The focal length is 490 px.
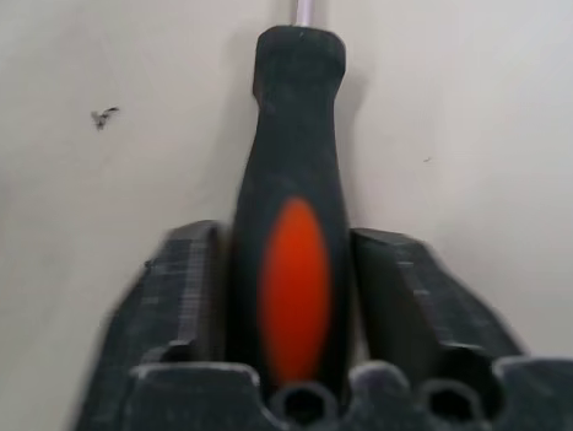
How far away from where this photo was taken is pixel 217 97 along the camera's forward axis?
117 mm

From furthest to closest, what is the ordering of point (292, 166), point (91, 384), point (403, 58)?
point (403, 58) > point (292, 166) > point (91, 384)

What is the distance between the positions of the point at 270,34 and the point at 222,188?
0.042 m

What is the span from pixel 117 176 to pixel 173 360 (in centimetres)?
5.8

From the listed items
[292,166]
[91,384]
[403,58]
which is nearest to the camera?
[91,384]

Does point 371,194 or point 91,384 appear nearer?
point 91,384

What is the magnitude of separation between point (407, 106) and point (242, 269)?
0.061 metres

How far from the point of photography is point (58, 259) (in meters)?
0.097

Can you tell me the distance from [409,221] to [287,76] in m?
0.043

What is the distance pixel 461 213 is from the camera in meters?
0.111

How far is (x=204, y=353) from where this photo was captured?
0.213 feet

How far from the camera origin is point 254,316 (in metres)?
0.085

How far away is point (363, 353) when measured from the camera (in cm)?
9.5

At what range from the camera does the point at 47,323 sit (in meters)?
0.091

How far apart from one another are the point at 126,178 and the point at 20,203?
0.024 meters

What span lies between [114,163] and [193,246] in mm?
35

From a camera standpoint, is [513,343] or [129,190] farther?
[129,190]

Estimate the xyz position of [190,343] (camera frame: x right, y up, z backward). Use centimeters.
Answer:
(-1.3, -1.7, -6.2)

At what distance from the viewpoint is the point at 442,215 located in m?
0.110

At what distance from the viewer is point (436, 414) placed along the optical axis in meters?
0.062

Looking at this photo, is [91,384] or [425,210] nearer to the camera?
[91,384]

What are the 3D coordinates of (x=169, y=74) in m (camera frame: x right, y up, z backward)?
(-0.029, 0.035, -0.120)

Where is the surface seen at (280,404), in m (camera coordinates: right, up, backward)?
(-0.001, -0.024, -0.061)
